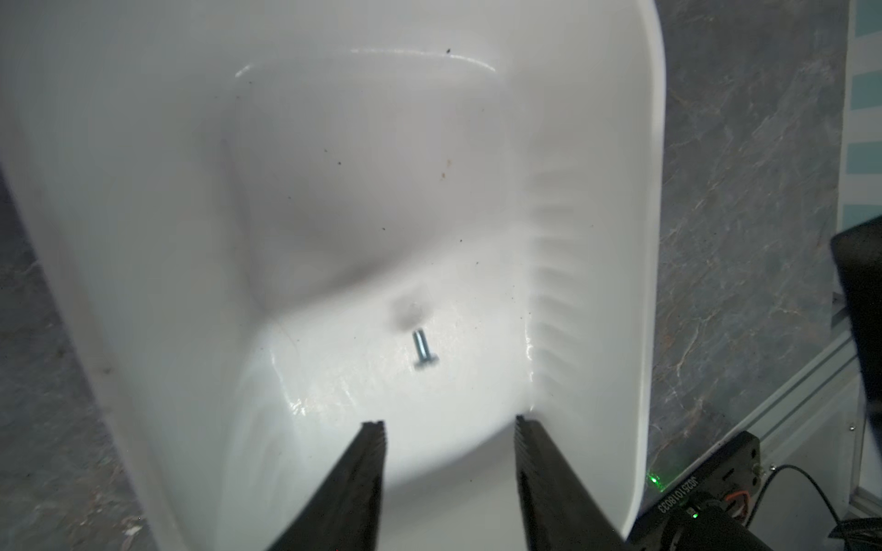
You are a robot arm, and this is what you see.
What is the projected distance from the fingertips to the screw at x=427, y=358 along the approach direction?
Roughly 2.3 inches.
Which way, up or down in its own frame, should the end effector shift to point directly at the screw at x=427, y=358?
Down.
